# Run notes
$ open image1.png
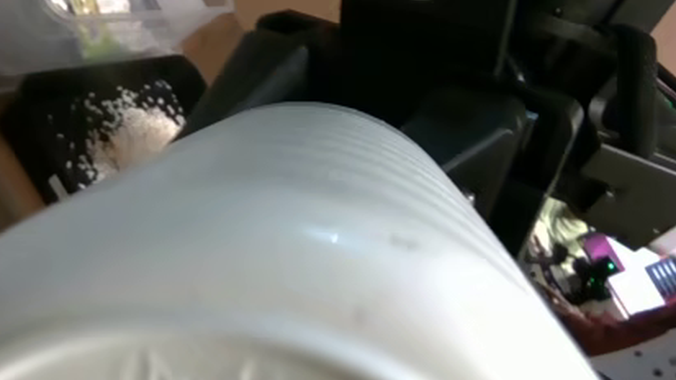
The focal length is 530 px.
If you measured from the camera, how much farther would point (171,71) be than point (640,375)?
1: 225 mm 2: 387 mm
1
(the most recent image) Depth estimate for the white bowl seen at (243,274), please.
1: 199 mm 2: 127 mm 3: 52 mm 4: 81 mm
3
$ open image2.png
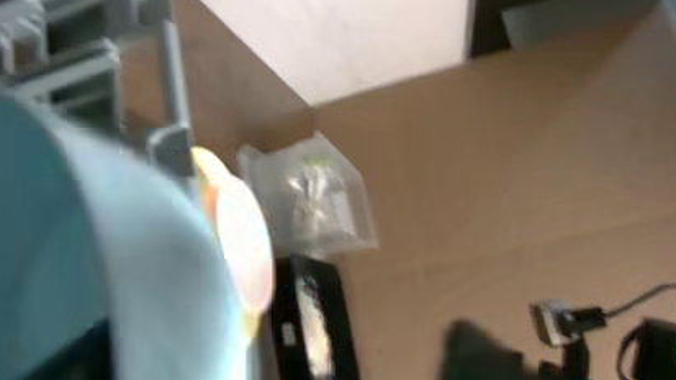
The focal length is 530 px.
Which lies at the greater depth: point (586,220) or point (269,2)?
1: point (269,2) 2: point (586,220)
2
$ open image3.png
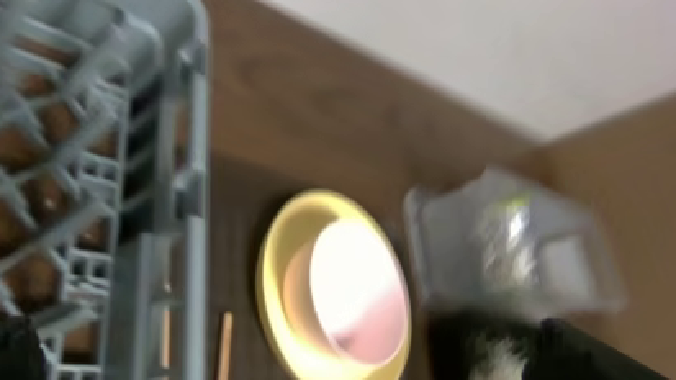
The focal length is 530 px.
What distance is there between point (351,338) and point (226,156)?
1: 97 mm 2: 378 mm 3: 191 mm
3
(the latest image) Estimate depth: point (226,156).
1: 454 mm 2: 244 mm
1
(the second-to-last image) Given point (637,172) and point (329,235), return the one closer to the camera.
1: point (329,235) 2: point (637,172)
1
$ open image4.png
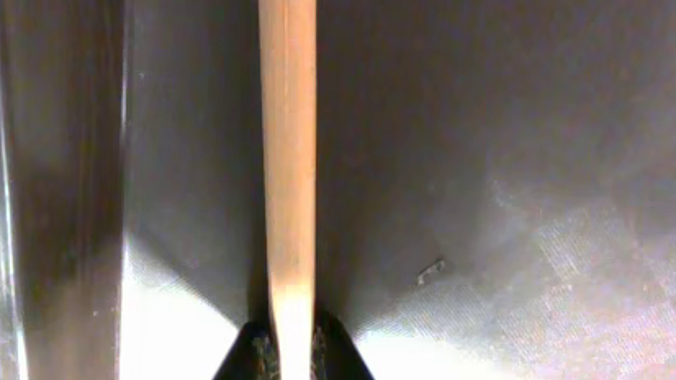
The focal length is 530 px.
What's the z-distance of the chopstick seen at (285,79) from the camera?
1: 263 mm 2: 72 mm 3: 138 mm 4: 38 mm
2
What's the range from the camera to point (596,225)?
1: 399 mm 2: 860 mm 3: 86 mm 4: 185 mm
3
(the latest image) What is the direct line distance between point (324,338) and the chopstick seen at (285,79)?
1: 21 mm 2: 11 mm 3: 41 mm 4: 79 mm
3
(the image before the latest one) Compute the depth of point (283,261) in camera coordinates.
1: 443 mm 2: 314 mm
1
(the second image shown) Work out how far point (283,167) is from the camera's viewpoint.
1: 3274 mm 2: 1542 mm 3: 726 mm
3
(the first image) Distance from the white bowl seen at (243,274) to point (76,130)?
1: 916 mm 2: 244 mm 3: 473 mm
3
